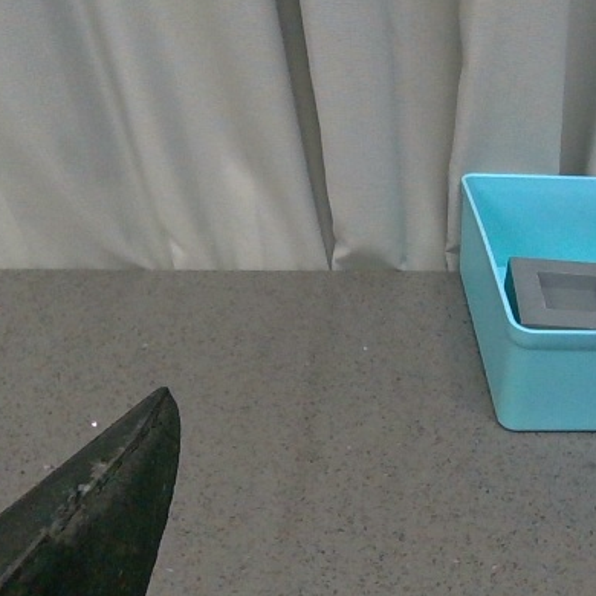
closest to fingertips between the blue box @ (x=555, y=379) and the square-recess cube @ (x=555, y=295)	blue box
